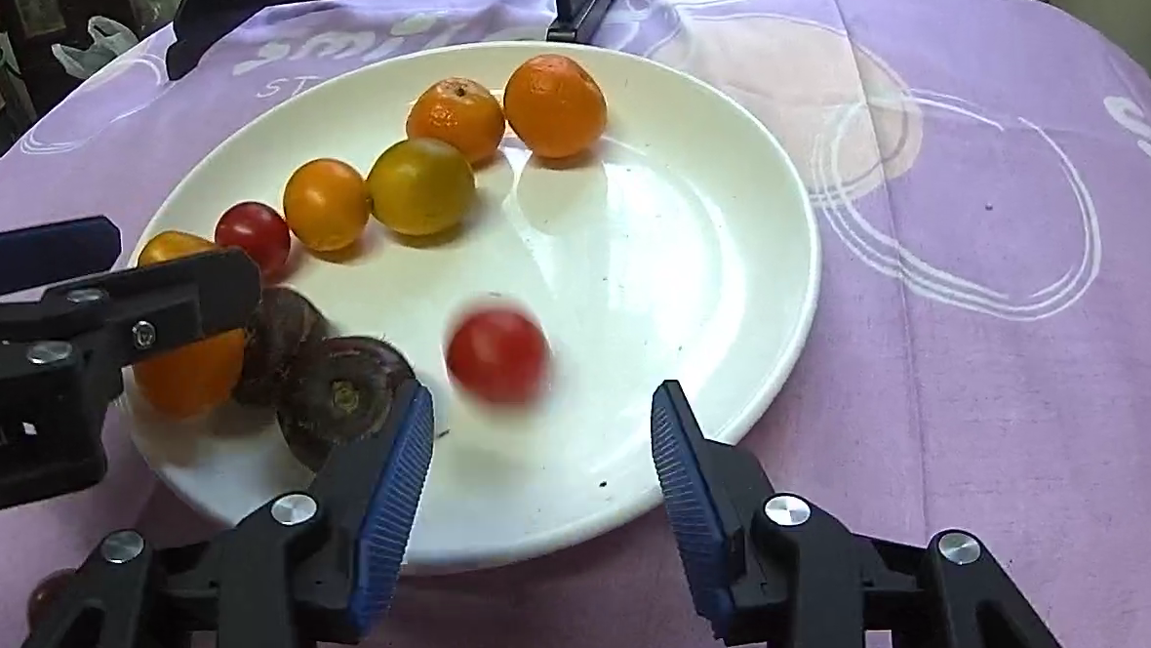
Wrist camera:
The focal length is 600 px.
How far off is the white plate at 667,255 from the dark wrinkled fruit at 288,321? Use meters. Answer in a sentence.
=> The distance of the dark wrinkled fruit at 288,321 from the white plate at 667,255 is about 0.131 metres.
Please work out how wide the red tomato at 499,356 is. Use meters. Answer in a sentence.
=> To grasp the red tomato at 499,356, the gripper must open about 0.029 metres.
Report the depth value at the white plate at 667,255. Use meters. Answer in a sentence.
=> The camera's distance to the white plate at 667,255 comes out to 0.212 metres.
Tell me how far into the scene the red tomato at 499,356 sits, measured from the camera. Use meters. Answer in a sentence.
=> The camera depth at the red tomato at 499,356 is 0.163 metres.
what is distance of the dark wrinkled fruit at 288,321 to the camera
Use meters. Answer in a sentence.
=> Seen from the camera, the dark wrinkled fruit at 288,321 lies at a depth of 0.177 metres.
